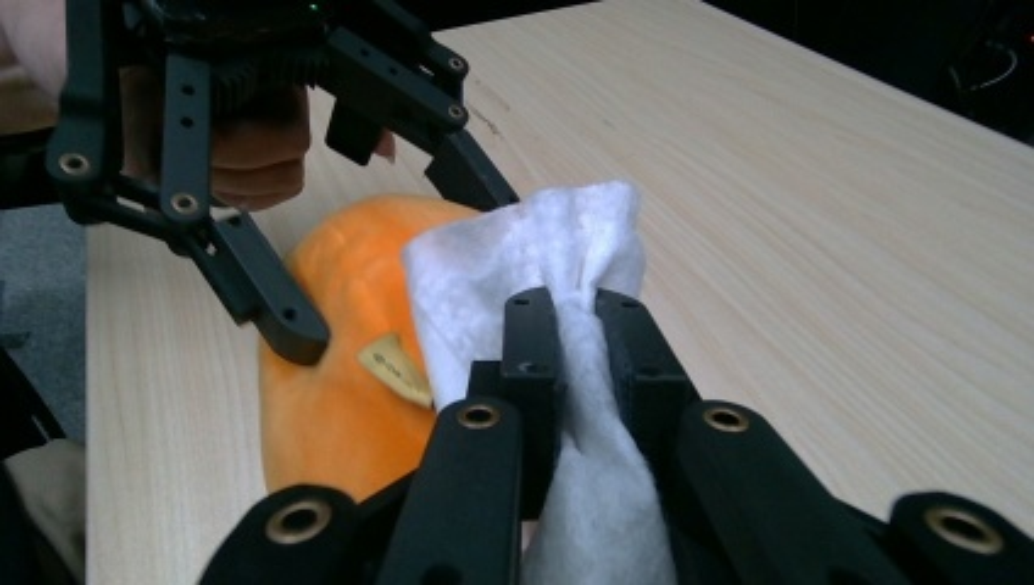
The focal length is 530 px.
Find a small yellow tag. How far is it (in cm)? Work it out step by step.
Location: (393, 366)
Endpoints: (371, 343), (430, 402)
Size in pixels = sqrt((430 - 371)^2 + (402 - 343)^2) = 83 px
Physical size: about 1.6 cm
Distance = focal length * physical size / size in pixels = 530 * 1.6 / 83 = 10.2 cm
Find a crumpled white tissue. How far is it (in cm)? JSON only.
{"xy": [537, 242], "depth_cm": 12.0}
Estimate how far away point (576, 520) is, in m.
0.070
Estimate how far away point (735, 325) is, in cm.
26.3
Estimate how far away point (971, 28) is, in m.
1.295
